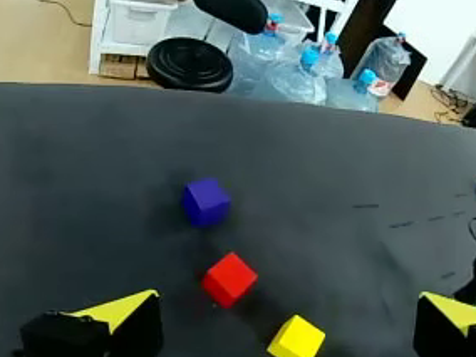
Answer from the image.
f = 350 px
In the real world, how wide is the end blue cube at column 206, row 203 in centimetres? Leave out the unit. 4.1
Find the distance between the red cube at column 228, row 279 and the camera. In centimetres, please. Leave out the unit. 26.1
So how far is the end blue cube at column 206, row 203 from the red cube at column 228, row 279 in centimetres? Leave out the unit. 7.2
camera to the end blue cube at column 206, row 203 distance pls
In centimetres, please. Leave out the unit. 30.0
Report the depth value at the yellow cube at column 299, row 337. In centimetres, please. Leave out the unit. 25.0
